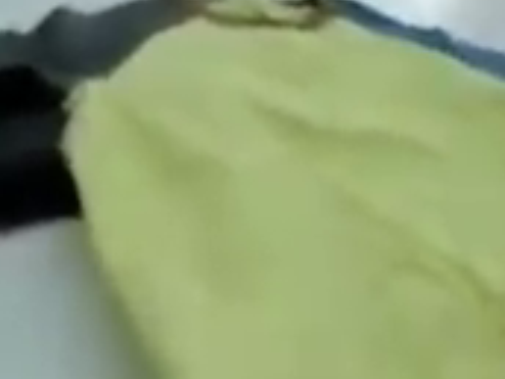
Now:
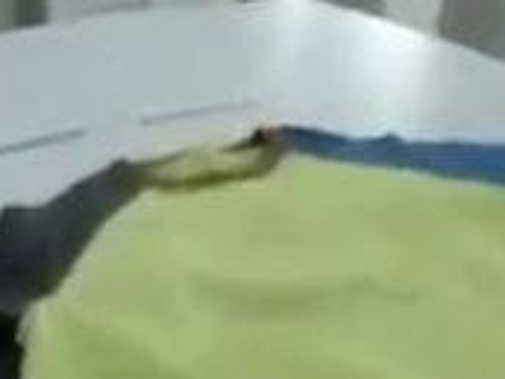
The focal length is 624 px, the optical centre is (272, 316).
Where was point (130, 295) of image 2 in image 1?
[178, 98]
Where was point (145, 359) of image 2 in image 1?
[191, 153]
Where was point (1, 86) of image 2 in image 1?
out of view
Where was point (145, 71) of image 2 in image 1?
out of view
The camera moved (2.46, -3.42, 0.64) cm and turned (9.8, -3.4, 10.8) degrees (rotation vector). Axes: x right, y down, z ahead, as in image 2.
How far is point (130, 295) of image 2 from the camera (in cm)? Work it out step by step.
Match in image 1: (178, 98)
Lens distortion: too large to triangulate
Estimated depth ≈ 27.7 cm
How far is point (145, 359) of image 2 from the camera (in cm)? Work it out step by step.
Match in image 1: (191, 153)
Lens distortion: too large to triangulate
Estimated depth ≈ 24.1 cm
